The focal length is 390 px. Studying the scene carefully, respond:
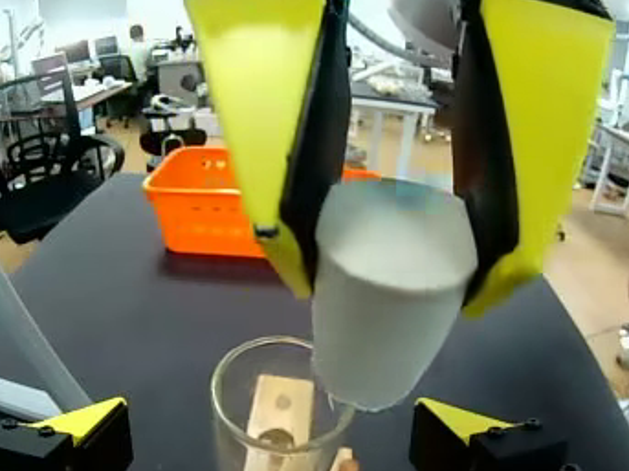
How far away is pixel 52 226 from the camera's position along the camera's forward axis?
1088mm

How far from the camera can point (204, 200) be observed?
0.399 meters

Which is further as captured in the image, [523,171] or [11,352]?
[11,352]

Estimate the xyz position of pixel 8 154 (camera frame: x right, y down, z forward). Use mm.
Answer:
(-1222, -359, 1198)

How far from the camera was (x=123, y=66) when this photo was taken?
12.081 feet

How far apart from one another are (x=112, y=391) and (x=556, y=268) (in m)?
2.395

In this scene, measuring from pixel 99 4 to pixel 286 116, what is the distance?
6.013 metres

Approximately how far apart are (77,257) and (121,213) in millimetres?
121

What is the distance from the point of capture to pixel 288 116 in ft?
0.246

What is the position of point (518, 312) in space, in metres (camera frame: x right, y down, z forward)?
(0.238, 0.084, 0.402)

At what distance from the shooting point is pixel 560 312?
0.407 m

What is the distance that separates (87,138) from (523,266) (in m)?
1.670

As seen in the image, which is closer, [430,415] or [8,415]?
[430,415]

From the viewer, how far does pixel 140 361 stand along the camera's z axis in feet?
0.969

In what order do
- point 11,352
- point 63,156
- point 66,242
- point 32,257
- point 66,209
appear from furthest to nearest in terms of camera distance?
point 63,156 > point 66,209 > point 66,242 > point 32,257 > point 11,352

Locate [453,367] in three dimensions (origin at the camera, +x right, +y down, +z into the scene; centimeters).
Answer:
(13.0, 11.7, 32.6)

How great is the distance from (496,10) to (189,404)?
11.78 inches

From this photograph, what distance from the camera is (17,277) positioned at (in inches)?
14.44

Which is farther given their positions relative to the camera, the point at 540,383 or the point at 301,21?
the point at 540,383

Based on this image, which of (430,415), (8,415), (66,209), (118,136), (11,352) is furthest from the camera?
(118,136)

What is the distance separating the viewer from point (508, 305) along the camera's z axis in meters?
0.414

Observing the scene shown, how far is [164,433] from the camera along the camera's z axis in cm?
24.0

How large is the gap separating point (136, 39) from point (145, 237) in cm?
444.2
